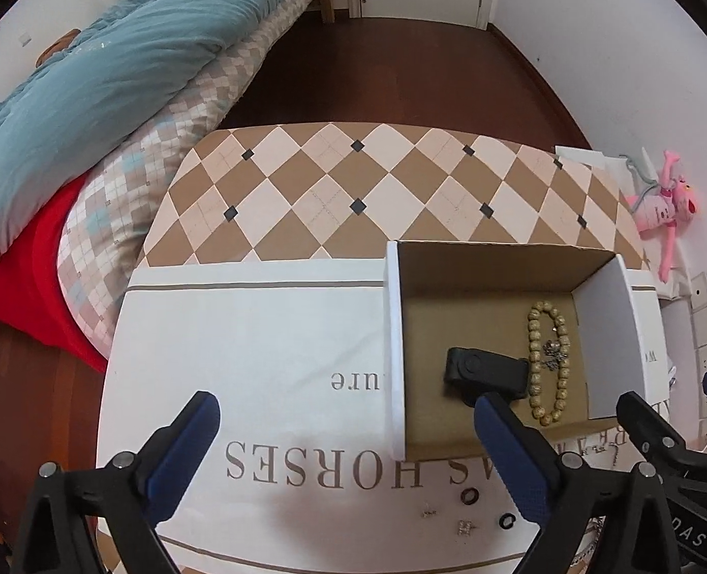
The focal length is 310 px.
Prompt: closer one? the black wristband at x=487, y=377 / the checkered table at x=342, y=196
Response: the black wristband

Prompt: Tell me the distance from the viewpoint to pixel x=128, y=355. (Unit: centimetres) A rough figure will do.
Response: 23 centimetres

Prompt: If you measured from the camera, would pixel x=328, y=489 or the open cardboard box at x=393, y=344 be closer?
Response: the open cardboard box at x=393, y=344

